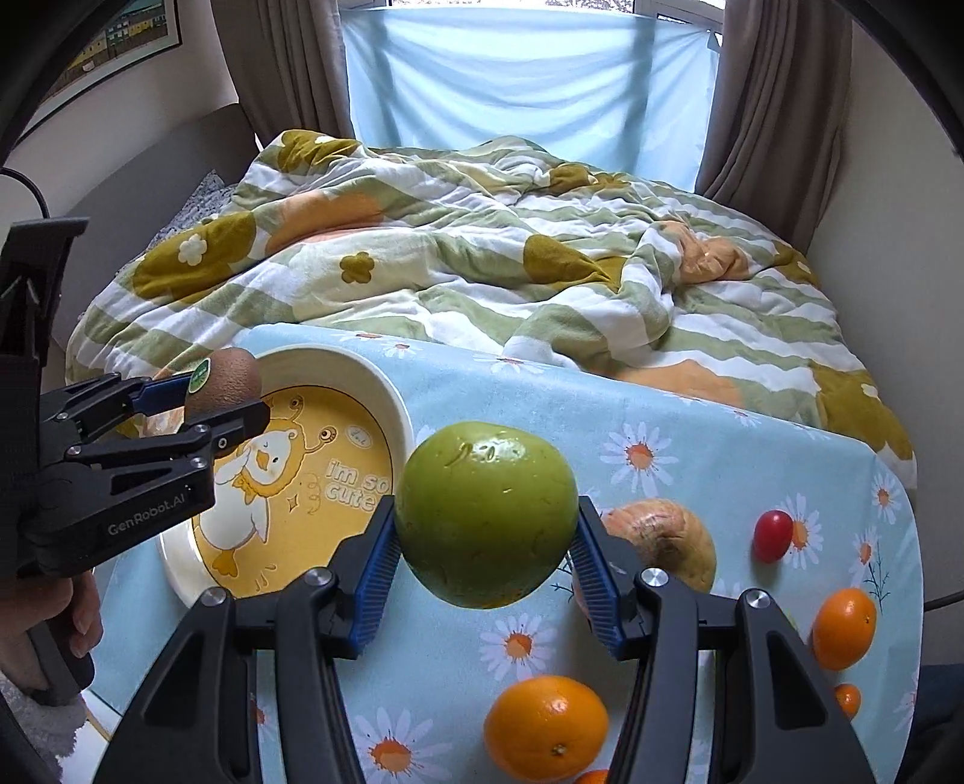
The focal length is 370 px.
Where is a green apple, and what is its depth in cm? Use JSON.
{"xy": [487, 499], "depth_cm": 8.7}
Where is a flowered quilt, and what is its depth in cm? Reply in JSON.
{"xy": [507, 249], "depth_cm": 59.2}
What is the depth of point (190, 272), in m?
0.585
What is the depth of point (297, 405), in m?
0.250
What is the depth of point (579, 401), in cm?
25.5
